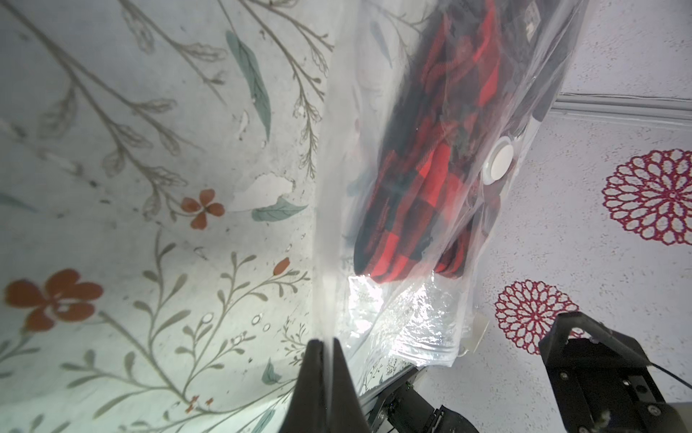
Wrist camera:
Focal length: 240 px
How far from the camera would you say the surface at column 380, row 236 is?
Around 15 centimetres.

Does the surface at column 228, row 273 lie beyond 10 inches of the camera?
no

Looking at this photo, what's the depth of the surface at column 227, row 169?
Depth: 9 centimetres.

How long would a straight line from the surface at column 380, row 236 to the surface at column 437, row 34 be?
~11 centimetres

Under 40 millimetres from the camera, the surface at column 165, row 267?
no

